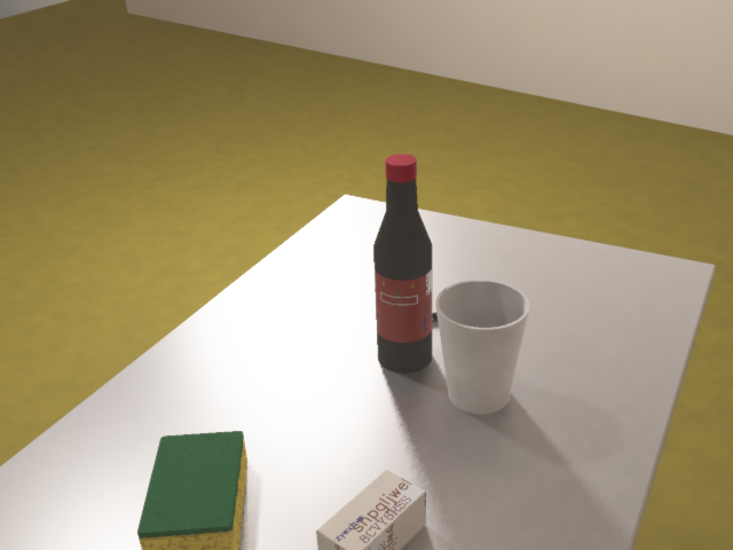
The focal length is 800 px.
Less than 32 cm from the camera: is that where the cup near column 481, row 350 is?
No.

Less than 40 cm from the camera: is that where the bottle near column 403, row 274 is?
No.

Less than 150 cm from the camera: is that where the sponge near column 195, row 493 is?
Yes.

